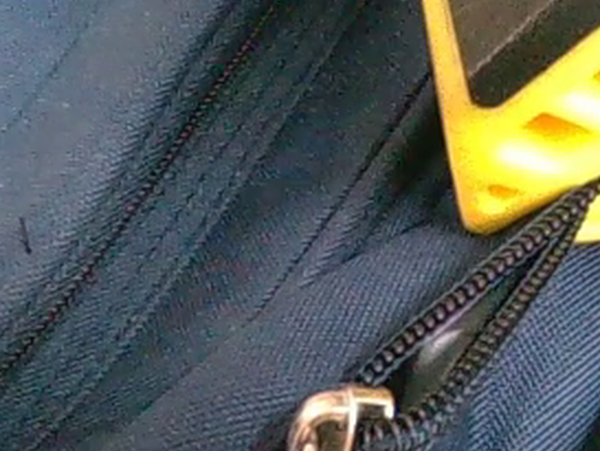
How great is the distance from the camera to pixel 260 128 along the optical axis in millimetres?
146

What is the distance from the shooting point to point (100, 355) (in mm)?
133

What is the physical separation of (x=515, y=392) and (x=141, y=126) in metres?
0.070

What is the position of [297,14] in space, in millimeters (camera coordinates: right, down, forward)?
(0, -36, 154)

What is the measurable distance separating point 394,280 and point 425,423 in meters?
0.022

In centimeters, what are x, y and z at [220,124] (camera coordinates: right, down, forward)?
(-1.3, -1.6, 14.5)

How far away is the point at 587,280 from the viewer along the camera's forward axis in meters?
0.128

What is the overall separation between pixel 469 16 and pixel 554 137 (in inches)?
0.73

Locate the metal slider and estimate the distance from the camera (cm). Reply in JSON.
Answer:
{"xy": [337, 423], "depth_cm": 10.3}

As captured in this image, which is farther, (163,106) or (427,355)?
(163,106)

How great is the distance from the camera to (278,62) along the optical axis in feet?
0.496

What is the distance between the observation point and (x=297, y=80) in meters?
0.151

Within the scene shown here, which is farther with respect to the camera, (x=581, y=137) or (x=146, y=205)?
(x=146, y=205)

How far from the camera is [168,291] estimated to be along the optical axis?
136 millimetres

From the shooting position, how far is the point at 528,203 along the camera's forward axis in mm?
114

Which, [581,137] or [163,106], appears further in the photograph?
[163,106]

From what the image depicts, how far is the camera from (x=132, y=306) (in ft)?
0.441

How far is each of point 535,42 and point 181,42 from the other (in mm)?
71
